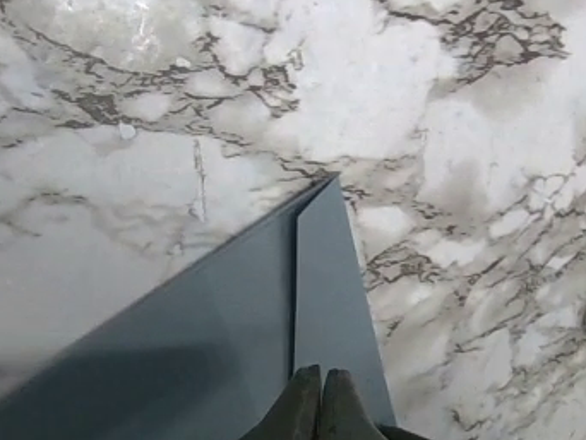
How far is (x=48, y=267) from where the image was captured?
130 millimetres

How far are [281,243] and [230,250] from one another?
15 millimetres

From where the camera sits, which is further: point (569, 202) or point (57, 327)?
point (569, 202)

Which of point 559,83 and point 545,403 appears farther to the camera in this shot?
point 545,403

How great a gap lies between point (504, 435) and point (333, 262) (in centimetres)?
14.8

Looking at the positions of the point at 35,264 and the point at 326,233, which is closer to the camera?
the point at 35,264

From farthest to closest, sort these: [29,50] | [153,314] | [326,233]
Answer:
[326,233], [153,314], [29,50]

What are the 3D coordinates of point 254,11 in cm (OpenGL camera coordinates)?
(-0.8, 4.3, -14.7)

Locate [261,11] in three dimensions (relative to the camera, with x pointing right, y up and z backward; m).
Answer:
(-0.006, 0.044, -0.148)

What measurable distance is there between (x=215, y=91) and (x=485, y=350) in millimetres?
154

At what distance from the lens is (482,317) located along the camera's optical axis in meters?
0.238

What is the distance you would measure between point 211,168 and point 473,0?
96 millimetres

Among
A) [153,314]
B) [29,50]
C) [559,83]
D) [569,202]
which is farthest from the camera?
[569,202]

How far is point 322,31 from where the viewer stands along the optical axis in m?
0.160

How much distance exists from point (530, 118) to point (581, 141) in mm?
42

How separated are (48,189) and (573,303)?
0.774 feet

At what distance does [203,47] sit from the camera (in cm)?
14.1

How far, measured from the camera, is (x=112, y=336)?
14.0 cm

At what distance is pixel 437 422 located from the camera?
235mm

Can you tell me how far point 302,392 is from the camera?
0.402 ft

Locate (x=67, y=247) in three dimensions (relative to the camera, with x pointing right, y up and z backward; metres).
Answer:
(-0.042, -0.006, -0.131)

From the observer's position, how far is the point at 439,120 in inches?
7.71

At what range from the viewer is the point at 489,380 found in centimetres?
25.2
